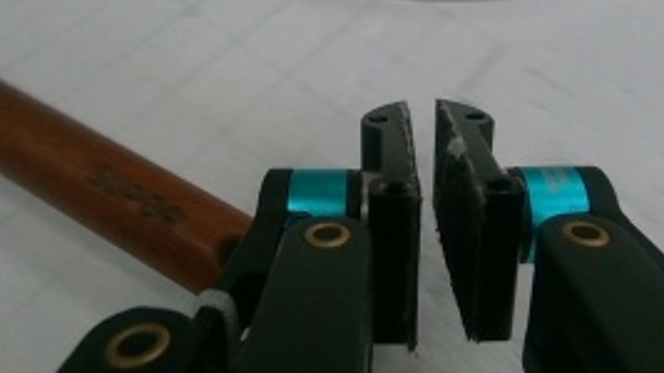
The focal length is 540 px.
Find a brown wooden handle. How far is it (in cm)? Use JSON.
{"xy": [177, 227], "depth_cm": 9.8}
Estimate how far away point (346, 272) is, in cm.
6.1
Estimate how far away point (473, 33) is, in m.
0.156
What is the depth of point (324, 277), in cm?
6.0
